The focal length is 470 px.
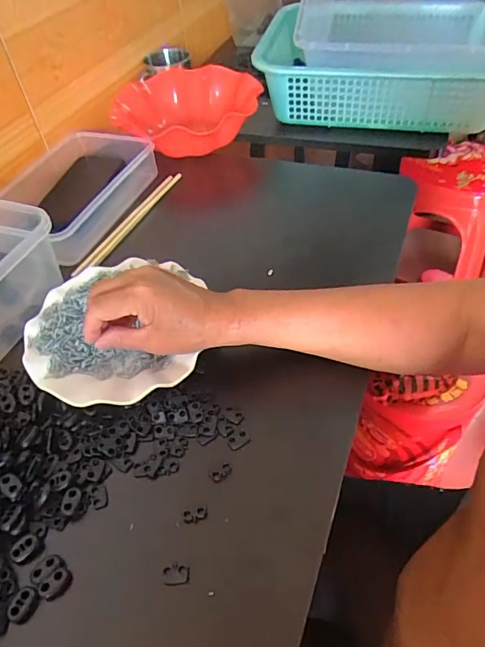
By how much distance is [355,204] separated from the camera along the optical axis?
26.29 inches

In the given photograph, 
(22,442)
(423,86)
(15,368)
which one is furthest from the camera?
(423,86)

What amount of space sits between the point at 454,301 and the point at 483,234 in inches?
39.14

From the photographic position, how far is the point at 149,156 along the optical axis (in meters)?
0.680

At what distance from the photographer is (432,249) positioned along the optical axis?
1.592 meters

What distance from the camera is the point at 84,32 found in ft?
2.854

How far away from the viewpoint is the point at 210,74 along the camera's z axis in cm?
78.2

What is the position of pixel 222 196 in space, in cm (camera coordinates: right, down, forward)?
(-3.0, -18.8, 69.3)

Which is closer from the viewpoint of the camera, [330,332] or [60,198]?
[330,332]

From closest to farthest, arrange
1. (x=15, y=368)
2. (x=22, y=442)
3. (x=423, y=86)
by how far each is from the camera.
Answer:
(x=22, y=442), (x=15, y=368), (x=423, y=86)

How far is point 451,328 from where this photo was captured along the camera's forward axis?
38.5cm

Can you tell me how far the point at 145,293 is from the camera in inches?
14.78

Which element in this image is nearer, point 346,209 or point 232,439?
point 232,439

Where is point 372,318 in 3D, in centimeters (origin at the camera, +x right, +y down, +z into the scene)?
(11.0, -0.4, 39.7)

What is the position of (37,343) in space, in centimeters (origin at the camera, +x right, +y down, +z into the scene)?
(-20.1, 2.0, 46.0)

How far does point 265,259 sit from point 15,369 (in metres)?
0.408

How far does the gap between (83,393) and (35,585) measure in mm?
153

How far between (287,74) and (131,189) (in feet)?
0.912

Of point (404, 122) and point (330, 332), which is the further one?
point (404, 122)

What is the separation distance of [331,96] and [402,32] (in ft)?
0.868

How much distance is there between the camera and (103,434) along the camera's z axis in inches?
15.77

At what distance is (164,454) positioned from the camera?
1.282ft

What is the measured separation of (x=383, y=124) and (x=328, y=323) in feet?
1.474
